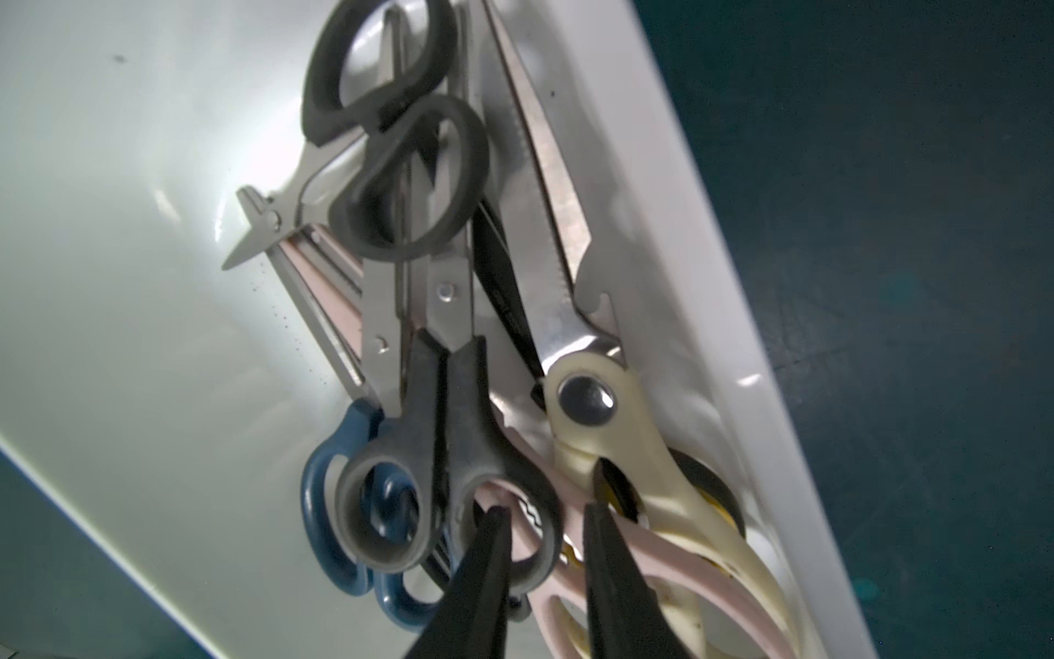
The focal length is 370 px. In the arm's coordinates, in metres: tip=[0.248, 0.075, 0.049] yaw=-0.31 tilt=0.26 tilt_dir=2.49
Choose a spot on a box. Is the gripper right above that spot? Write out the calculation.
Box: at (114, 286)
Going straight down, the gripper lands at: (534, 535)
Error right in the picture ≈ -0.128 m
Error up in the picture ≈ 0.051 m
Picture right, in the arm's axes = (cos(yaw), sin(yaw)) = (cos(-0.31), sin(-0.31)) = (0.952, -0.305)
Picture up, in the arm's axes = (-sin(yaw), cos(yaw)) = (0.305, 0.952)
Move = error right · picture right + error up · picture up = -0.128 · (0.952, -0.305) + 0.051 · (0.305, 0.952) = (-0.106, 0.088) m
Goal = tip + move = (0.248, 0.075) + (-0.106, 0.088) = (0.142, 0.163) m
Distance to move = √((-0.106)² + 0.088²) = 0.138 m
Lined up (within 0.02 m)? 0.138 ≥ 0.02, so no
